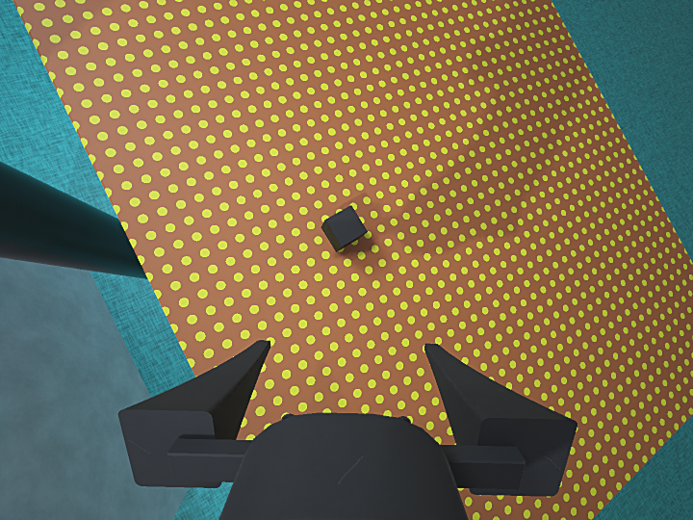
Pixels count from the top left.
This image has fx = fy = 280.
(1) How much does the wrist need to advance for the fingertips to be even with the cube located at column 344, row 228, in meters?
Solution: Around 0.088 m to go.
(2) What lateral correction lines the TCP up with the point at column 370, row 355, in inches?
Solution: I'd say 0.8 in right.
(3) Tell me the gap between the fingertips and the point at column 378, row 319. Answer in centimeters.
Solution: That's about 9.9 cm.
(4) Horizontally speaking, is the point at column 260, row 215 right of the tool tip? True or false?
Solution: false
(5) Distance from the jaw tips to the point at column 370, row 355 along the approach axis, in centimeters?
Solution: 7.6 cm in the pointing direction.
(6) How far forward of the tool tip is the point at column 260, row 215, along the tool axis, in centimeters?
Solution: Close to 10.3 cm.
